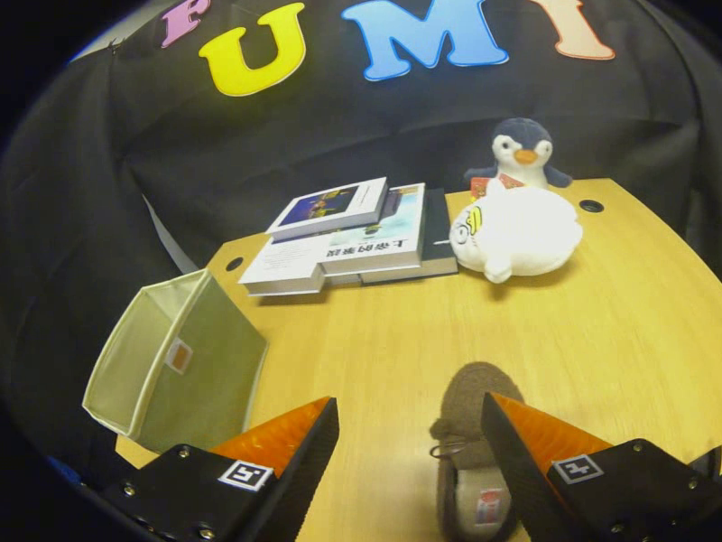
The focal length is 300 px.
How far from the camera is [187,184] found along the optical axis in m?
0.834

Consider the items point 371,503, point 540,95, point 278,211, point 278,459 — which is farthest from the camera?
point 278,211

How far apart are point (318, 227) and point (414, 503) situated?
1.663 feet

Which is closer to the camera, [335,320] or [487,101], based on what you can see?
[335,320]

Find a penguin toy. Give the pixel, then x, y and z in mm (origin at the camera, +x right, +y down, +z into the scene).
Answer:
(523, 154), at (250, -221, 387)

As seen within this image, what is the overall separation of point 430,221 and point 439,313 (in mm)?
207

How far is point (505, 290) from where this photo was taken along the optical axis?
378mm

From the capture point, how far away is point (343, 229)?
523 millimetres

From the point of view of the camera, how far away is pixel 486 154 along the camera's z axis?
2.184ft

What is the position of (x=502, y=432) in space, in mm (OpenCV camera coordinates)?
(58, 80, 99)

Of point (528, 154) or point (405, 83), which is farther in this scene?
point (405, 83)

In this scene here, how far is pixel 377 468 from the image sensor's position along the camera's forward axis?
0.249 m

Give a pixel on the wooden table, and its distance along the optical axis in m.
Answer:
[635, 338], 0.235 m

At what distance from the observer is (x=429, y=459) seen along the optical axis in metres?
0.242

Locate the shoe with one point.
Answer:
(475,455)

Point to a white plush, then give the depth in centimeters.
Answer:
(517,234), 34.9 centimeters

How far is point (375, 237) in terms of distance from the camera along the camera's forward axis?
47.1cm

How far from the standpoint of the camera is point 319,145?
72.8 cm

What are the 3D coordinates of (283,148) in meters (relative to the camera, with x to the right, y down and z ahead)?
(-0.225, -0.386, 0.741)

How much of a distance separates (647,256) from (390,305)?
0.441 metres

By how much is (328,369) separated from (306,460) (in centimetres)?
30.0
